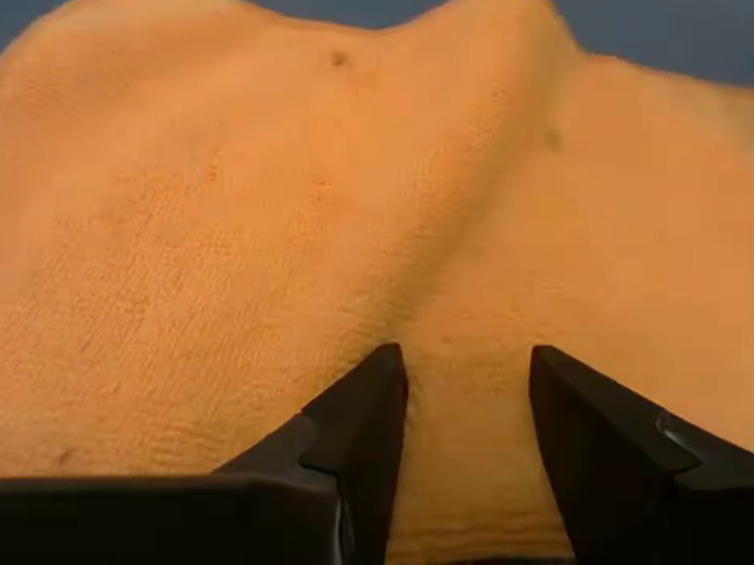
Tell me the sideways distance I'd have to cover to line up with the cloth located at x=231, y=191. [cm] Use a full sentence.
Measured sideways from the fingers, the position of the cloth located at x=231, y=191 is 6cm to the left.
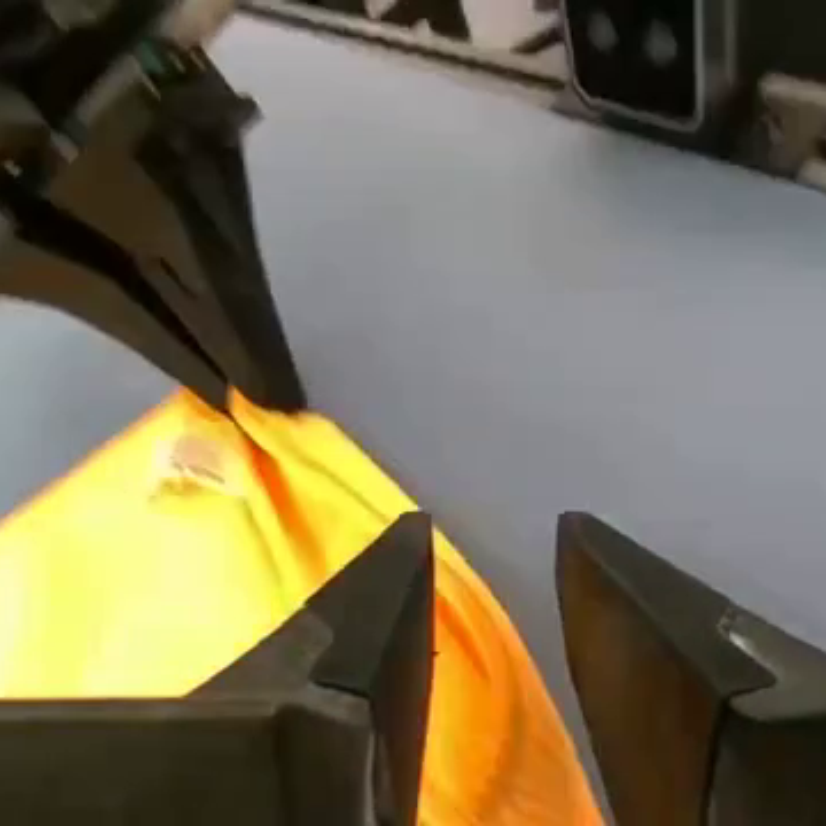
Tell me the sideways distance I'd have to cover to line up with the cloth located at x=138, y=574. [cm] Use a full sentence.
Measured sideways from the fingers, the position of the cloth located at x=138, y=574 is 8cm to the left.
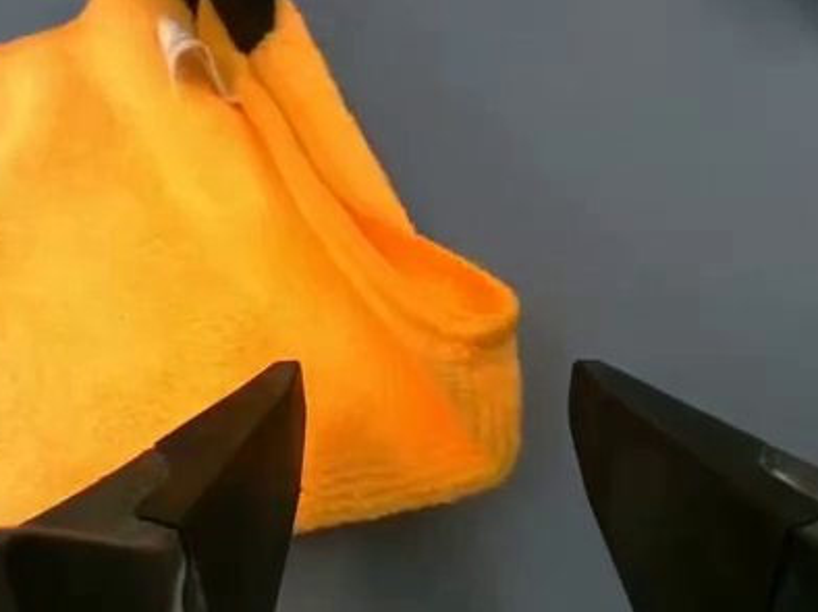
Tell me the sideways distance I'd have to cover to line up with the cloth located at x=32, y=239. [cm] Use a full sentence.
Measured sideways from the fingers, the position of the cloth located at x=32, y=239 is 9cm to the left.
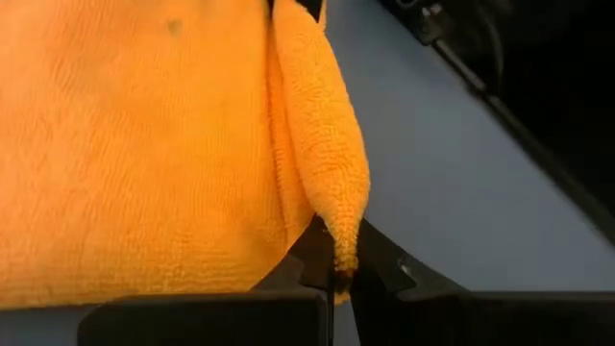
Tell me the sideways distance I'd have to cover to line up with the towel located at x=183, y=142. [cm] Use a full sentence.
Measured sideways from the fingers, the position of the towel located at x=183, y=142 is 6cm to the left.
